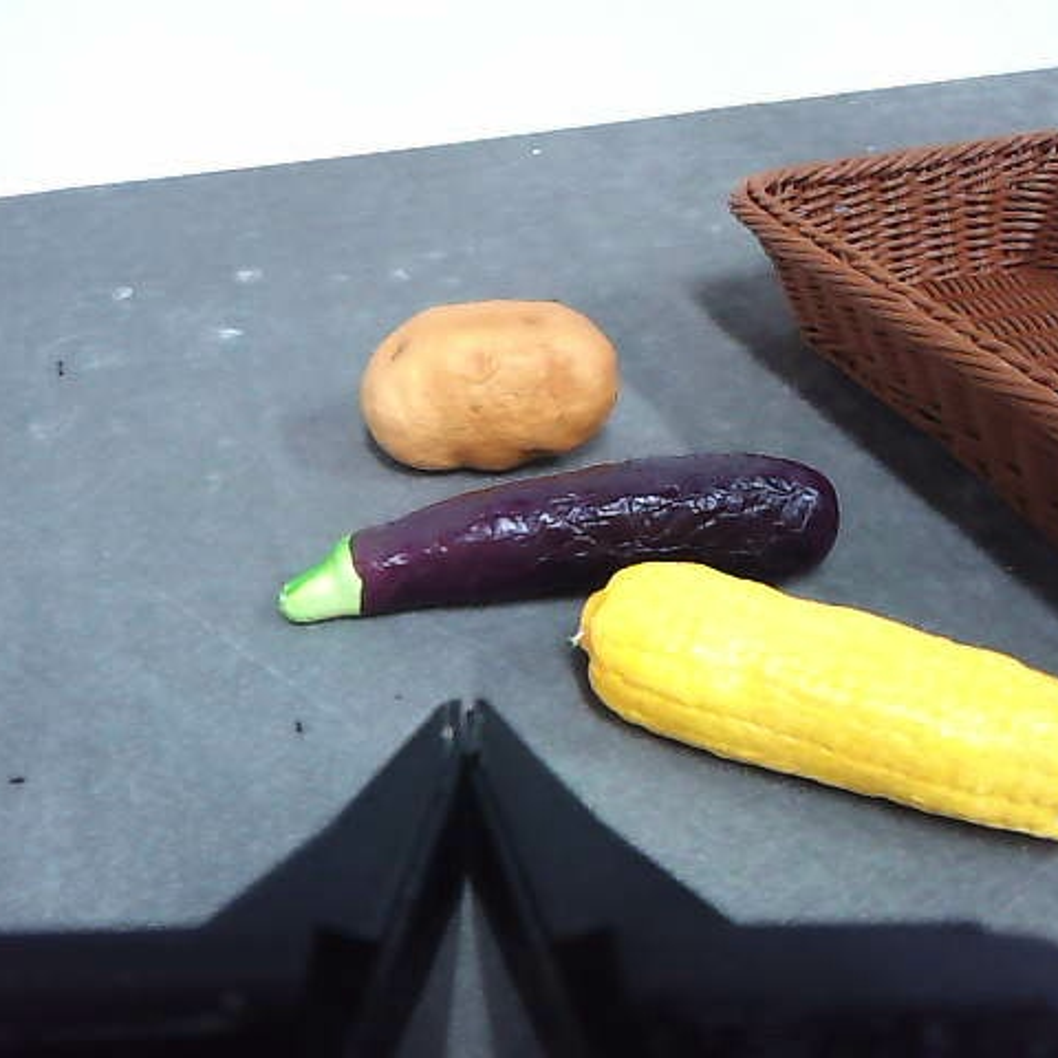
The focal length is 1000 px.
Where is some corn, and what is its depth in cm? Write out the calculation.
Pixel: (856, 697)
Edge pixels: (844, 790), (892, 621)
Size in the image = √((892 − 844)² + (790 − 621)²) = 176 px
Real size ≈ 4.2 cm
Distance = focal length × real size ÷ size in the image = 1000 × 4.2 ÷ 176 = 23.9 cm
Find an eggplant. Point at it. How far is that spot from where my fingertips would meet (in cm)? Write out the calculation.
Where the fingertips would meet: at (463, 732), depth ≈ 13.3 cm
Eggplant: at (591, 532), depth ≈ 29.3 cm
Forward = object depth − fingertip depth = 29.3 − 13.3 = 16.0 cm
Right of the fingertips ≈ 3.8 cm
Down from the fingertips ≈ -2.6 cm
Total distance = √(forward² + right² + down²) = √(16.0² + 3.8² + (-2.6)²) = 16.6 cm
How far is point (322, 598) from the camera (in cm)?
30.1
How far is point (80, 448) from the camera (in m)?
0.397
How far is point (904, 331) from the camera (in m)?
0.332
